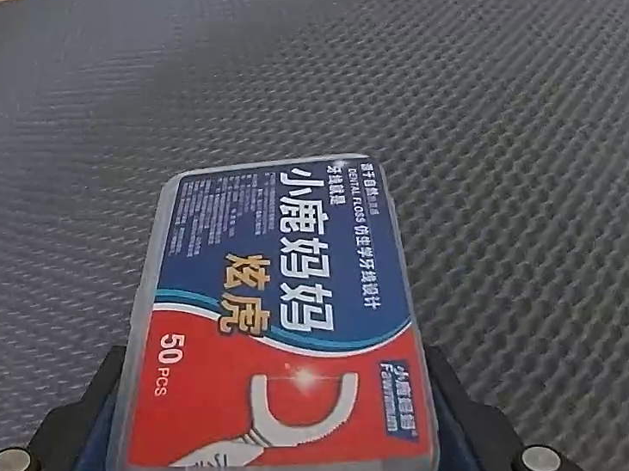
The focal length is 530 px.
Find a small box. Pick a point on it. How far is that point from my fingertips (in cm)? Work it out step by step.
Where the fingertips would meet: at (276, 366), depth: about 12.9 cm
Small box: at (275, 390), depth: about 8.9 cm
Ahead = object depth - fingertip depth = 8.9 - 12.9 = -4.0 cm
Right of the fingertips: about 0.0 cm
Down from the fingertips: about -0.7 cm
Total distance = sqrt(ahead^2 + right^2 + down^2) = sqrt((-4.0)^2 + 0.0^2 + (-0.7)^2) = 4.1 cm
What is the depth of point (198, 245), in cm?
11.7
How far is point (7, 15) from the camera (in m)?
0.388
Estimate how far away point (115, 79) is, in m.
0.274
